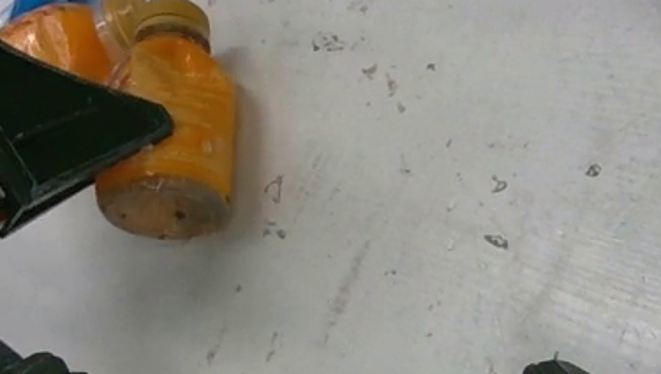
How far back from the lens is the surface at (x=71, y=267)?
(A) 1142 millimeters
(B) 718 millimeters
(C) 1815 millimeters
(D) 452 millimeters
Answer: D
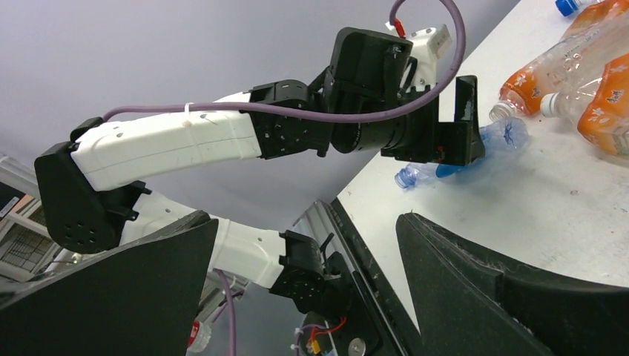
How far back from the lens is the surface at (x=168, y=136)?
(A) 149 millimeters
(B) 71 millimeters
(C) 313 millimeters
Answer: C
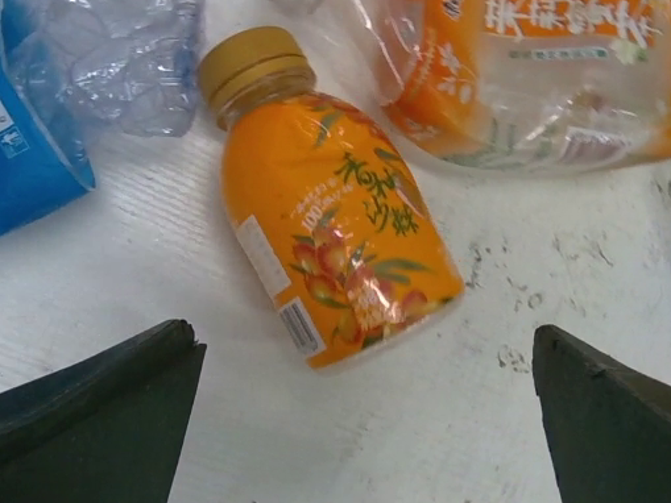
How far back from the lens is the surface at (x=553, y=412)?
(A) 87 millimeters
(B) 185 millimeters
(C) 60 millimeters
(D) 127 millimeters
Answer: D
